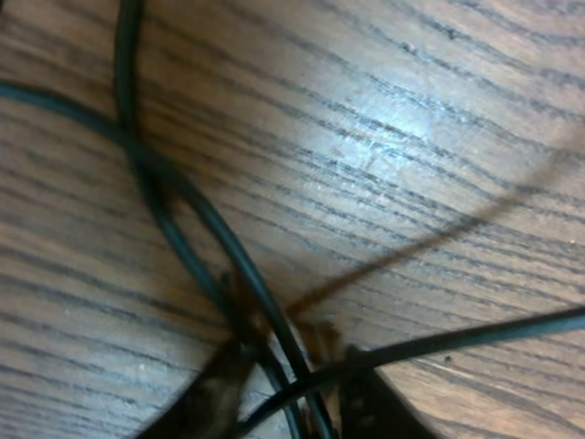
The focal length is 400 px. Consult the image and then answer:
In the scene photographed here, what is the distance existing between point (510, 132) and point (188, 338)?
8.9cm

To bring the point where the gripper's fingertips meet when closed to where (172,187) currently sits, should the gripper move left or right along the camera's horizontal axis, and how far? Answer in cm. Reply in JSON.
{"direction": "left", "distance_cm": 2.6}

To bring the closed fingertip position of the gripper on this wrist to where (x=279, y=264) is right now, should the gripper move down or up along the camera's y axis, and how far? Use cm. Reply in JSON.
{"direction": "up", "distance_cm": 2.4}

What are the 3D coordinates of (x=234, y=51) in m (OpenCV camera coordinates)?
(-0.012, -0.034, 0.080)

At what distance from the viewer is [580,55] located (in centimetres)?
8.7

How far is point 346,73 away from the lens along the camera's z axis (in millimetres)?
83

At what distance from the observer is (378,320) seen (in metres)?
0.098

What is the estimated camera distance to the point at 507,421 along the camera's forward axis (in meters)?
0.110

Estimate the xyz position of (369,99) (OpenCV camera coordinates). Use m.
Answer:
(0.017, -0.026, 0.085)

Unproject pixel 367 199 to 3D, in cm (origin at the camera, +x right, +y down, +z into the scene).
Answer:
(1.7, -0.5, 9.0)

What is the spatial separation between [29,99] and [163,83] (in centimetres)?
2.6

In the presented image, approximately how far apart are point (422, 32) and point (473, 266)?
56 mm

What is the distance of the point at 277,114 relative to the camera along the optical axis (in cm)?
8.4

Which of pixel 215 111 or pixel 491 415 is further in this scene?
pixel 491 415

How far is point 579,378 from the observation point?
0.357 ft

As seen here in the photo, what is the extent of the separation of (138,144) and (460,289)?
8.2 cm

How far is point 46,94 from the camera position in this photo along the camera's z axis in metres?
0.078

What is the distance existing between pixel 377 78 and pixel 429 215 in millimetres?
33

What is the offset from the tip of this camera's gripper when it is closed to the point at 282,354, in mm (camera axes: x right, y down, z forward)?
(-2, -1, 1)

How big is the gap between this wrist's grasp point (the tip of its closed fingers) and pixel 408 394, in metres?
0.035

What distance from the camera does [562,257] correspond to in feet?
0.325

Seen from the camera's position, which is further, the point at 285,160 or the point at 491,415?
the point at 491,415

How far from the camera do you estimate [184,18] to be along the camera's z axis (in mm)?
78

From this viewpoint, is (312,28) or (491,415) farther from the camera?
(491,415)
